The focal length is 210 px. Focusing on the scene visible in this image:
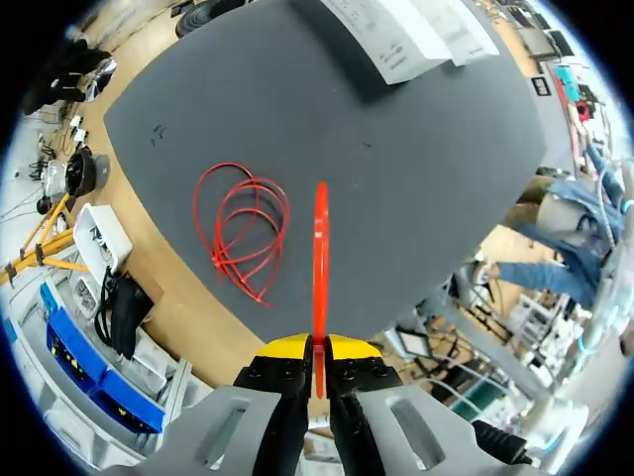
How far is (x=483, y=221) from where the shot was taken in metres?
0.385

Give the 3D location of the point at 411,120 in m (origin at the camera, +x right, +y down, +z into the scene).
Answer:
(0.151, -0.209, 0.284)

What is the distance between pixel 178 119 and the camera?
0.211 m

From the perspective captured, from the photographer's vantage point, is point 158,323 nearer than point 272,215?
No

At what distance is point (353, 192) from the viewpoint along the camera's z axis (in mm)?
303

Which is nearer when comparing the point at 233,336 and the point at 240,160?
the point at 240,160

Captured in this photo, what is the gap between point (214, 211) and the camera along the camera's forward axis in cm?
26.8

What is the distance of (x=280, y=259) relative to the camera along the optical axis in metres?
0.310

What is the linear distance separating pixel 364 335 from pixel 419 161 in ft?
1.145

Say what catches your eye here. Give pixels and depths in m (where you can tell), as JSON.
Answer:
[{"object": "red coil", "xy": [245, 235], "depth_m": 0.286}, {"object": "thin red tape strand", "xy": [319, 260]}]

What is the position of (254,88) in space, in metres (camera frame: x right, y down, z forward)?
(-0.095, -0.220, 0.224)

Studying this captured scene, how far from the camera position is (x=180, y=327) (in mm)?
1136

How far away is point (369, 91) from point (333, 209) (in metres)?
0.201

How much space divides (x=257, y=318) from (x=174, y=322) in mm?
1259

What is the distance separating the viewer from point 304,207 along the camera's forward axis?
0.295m

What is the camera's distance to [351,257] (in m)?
0.334

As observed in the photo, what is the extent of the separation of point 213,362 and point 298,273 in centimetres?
153.0

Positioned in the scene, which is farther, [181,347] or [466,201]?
[181,347]
